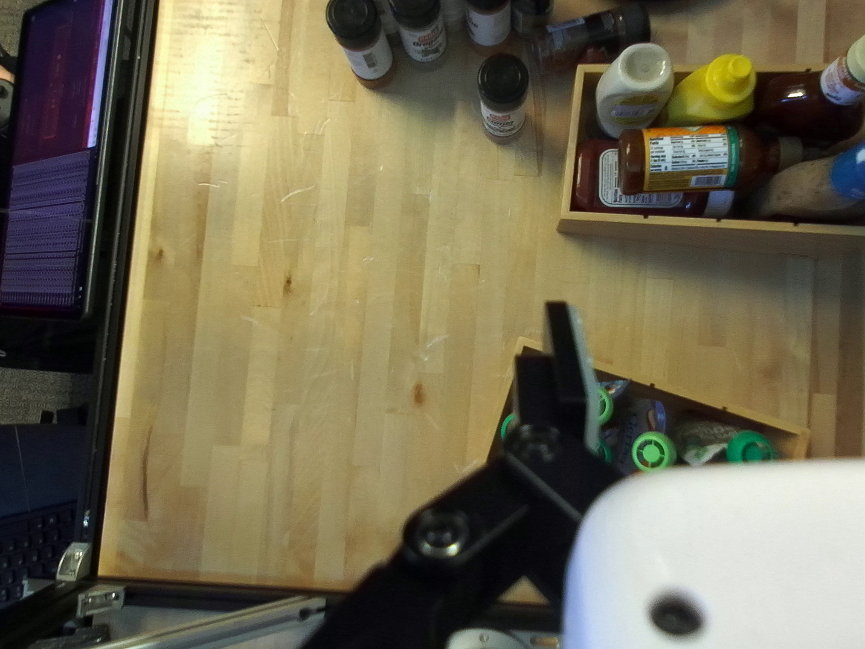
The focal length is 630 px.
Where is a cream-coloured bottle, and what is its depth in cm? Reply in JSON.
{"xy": [633, 89], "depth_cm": 50.5}
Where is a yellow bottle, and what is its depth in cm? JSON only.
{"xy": [710, 100], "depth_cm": 51.4}
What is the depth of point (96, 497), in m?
0.624
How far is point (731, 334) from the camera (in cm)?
63.7
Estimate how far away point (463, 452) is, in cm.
63.2
